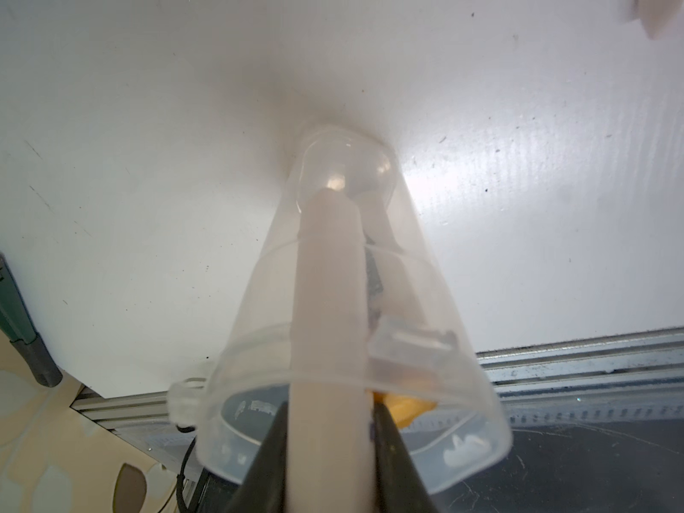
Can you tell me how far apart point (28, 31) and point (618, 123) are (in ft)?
1.013

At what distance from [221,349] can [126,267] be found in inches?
4.65

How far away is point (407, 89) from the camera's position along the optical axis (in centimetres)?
14.7

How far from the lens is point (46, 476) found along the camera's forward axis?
391 millimetres

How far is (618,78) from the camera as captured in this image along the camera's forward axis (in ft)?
0.451

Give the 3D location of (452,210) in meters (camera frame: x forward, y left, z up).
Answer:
(0.184, -0.070, 0.028)

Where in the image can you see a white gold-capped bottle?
(327, 288)

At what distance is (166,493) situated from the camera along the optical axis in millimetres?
552

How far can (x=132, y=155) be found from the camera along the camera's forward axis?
0.181 metres

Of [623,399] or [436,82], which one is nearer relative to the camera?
[436,82]

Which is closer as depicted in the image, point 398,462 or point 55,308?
point 398,462

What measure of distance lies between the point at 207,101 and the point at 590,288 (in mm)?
279

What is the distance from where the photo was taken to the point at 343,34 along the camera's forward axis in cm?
13.6

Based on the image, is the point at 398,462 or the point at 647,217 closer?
the point at 398,462

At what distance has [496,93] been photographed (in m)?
0.145

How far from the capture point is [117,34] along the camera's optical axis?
0.143 m

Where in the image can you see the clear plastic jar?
[434, 275]

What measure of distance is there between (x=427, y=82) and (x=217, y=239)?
0.169 metres

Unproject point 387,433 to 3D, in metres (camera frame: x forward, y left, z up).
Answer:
(0.078, -0.012, -0.045)
